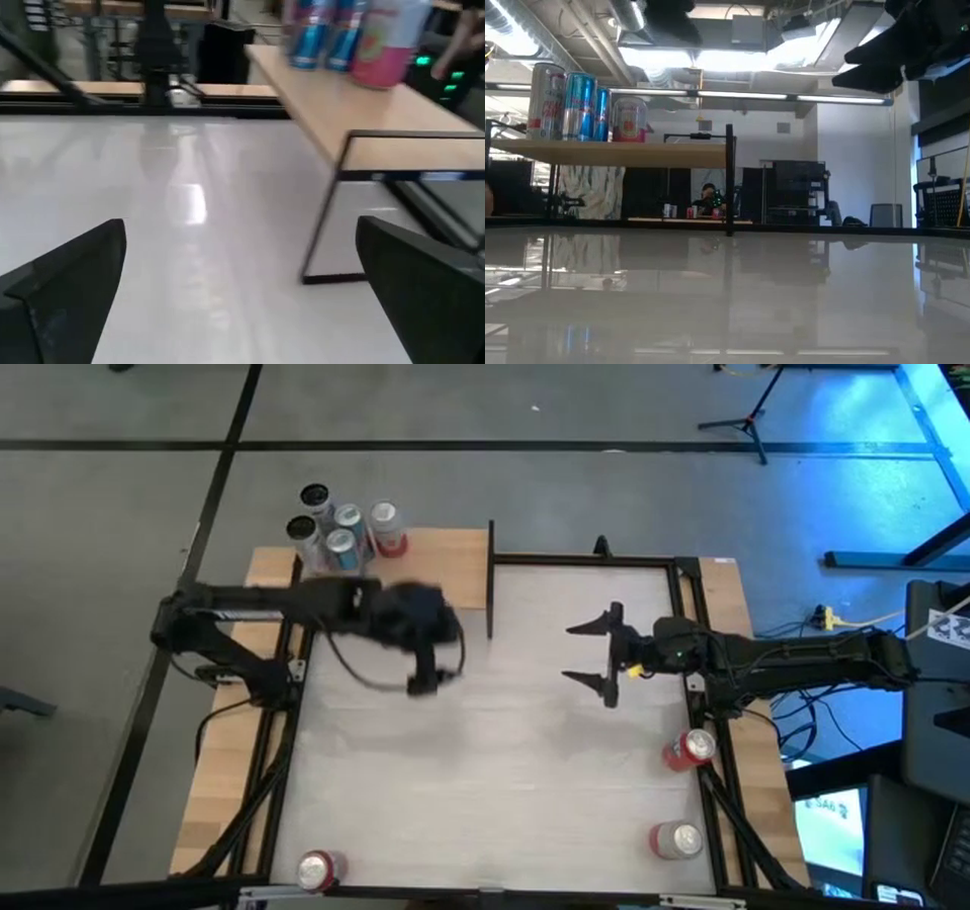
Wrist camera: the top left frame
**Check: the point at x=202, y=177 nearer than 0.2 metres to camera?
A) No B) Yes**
A

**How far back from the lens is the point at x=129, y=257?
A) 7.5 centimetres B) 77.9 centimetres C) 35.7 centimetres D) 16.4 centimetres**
C

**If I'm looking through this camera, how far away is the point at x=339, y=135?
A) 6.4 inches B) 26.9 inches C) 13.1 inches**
C

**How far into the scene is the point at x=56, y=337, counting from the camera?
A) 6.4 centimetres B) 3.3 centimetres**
A

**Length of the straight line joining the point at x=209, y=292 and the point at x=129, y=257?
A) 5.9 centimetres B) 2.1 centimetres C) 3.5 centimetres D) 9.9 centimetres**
D

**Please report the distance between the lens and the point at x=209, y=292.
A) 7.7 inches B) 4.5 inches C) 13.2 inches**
C

